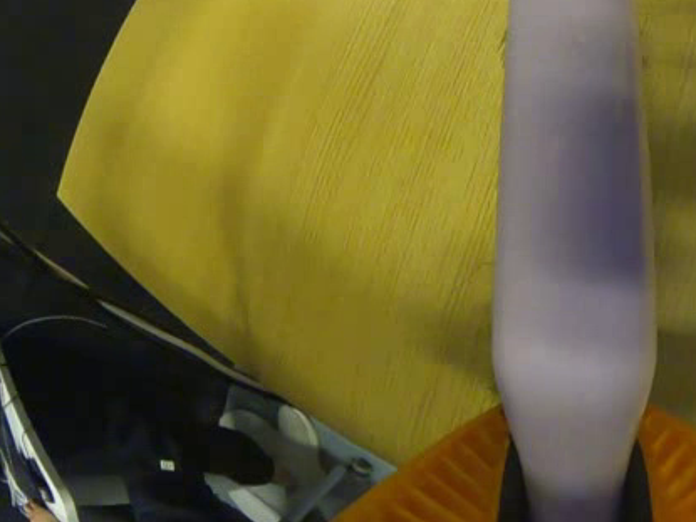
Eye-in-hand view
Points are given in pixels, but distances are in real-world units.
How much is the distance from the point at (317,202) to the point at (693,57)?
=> 18.3 centimetres.
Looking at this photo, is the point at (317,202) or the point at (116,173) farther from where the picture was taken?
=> The point at (116,173).
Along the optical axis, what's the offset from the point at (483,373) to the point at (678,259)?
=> -4.6 centimetres.
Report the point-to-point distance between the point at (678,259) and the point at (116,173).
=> 39.7 centimetres.
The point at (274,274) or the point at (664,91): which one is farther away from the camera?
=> The point at (274,274).
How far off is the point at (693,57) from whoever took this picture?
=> 15.2 centimetres.
